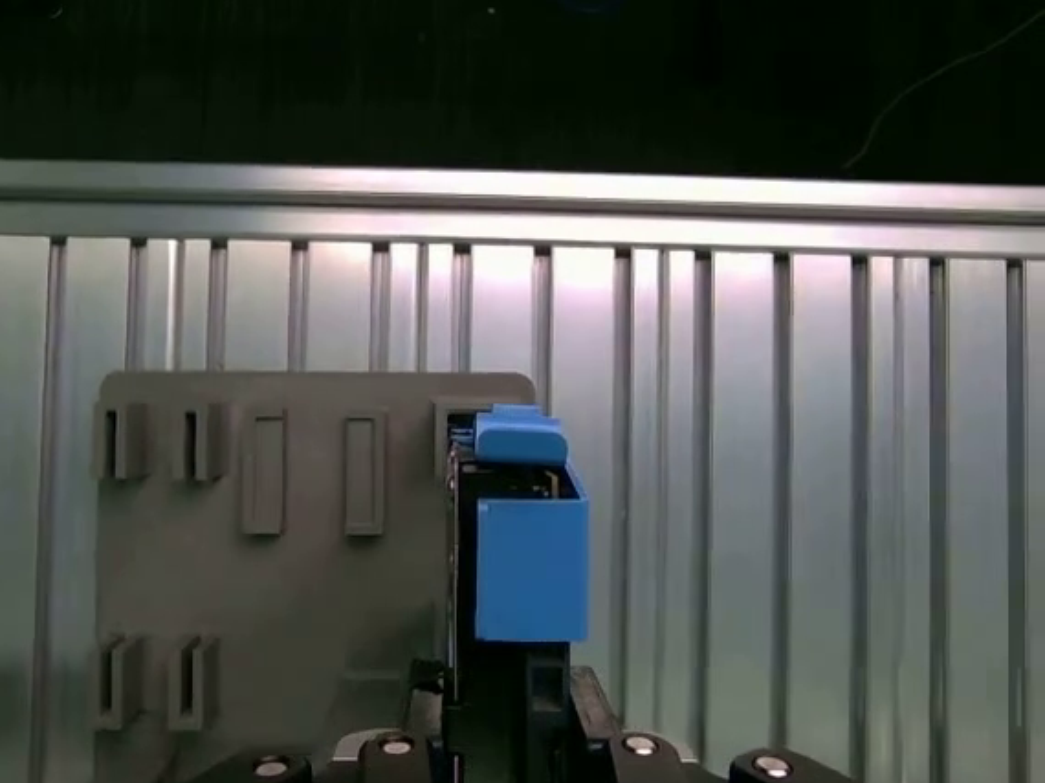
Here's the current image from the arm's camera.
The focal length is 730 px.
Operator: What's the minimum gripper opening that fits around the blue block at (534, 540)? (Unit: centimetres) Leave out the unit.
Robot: 1.9
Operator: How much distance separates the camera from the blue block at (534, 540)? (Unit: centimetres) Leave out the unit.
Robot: 12.7
